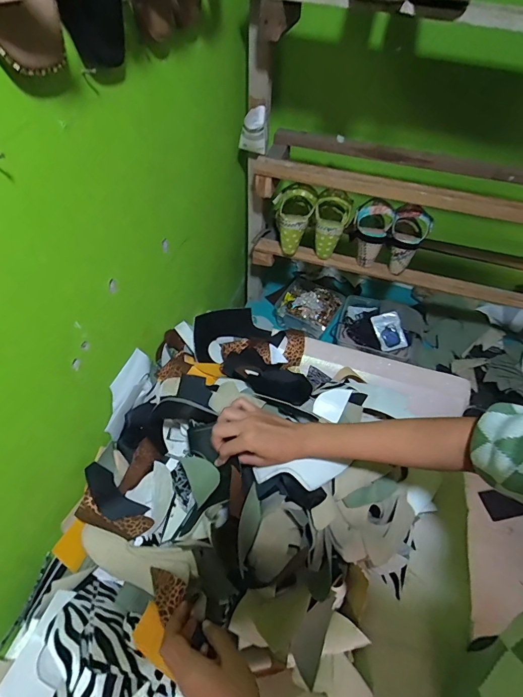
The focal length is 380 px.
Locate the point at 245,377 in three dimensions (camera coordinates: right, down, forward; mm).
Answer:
(-30, 53, 692)

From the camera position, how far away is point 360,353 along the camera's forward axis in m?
0.846

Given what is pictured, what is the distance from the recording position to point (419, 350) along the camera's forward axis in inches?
40.17

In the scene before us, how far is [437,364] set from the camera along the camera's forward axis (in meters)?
1.000

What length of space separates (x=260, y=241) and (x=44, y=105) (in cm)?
62.9

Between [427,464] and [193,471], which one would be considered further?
[193,471]

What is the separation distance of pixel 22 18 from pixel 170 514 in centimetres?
57.2

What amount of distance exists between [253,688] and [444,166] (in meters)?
0.947

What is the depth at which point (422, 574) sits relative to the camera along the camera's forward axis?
1.913 ft

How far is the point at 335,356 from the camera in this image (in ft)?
2.779

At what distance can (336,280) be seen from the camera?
122.7 cm

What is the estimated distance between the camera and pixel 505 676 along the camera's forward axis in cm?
24.6

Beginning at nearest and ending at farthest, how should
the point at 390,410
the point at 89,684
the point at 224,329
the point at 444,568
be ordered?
the point at 89,684
the point at 444,568
the point at 390,410
the point at 224,329

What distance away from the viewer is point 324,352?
2.788 ft

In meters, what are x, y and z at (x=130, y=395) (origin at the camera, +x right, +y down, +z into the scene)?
(-0.216, 0.077, 0.617)

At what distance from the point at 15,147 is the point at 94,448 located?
437 mm

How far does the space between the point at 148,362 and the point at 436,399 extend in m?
0.586

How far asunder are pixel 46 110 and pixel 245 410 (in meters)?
0.401

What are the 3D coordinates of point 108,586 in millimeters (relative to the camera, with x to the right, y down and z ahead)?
(-219, 340, 536)

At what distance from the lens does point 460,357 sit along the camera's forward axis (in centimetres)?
101.3

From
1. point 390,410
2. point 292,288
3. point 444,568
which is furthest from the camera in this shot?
point 292,288

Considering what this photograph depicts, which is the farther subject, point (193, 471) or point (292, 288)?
point (292, 288)
